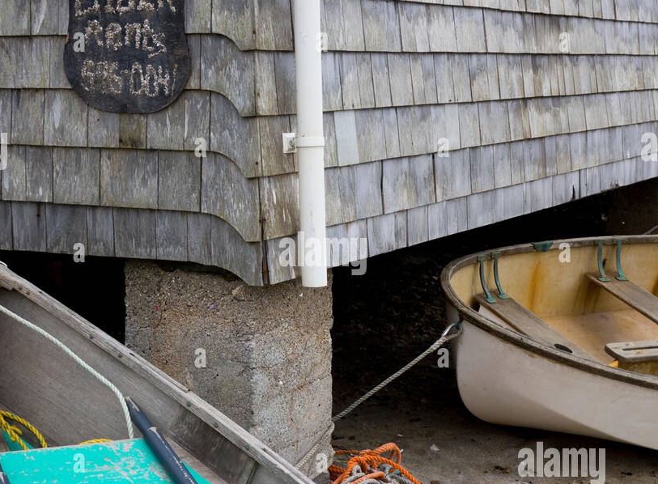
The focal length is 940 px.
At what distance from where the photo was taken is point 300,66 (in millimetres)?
3607

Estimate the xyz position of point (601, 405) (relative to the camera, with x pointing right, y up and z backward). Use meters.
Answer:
(1.30, -0.78, -4.48)

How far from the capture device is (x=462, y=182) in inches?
191

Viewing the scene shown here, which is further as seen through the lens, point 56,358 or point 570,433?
point 570,433

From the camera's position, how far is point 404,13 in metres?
4.36

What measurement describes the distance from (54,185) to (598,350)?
3476 millimetres

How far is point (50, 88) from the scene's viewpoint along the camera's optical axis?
13.2 feet

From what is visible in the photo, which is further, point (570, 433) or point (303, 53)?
point (570, 433)

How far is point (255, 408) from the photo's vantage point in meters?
3.83

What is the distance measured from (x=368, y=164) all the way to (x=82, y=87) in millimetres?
1251

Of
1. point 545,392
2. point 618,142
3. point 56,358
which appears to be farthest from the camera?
point 618,142

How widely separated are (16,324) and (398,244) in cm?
175

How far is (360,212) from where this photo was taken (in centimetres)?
410

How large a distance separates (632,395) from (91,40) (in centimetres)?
290

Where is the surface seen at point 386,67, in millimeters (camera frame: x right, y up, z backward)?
(256, 775, -4255)

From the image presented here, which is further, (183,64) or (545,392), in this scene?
(545,392)

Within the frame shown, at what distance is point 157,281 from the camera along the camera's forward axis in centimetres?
402

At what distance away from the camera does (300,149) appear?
143 inches

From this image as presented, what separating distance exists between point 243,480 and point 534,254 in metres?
3.40

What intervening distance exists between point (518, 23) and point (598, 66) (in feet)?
3.62

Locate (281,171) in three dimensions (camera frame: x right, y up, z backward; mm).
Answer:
(-184, 268, -3645)

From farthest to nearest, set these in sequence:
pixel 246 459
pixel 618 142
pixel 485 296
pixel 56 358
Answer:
pixel 618 142 → pixel 485 296 → pixel 56 358 → pixel 246 459

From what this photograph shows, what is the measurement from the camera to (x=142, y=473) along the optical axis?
2.89 meters
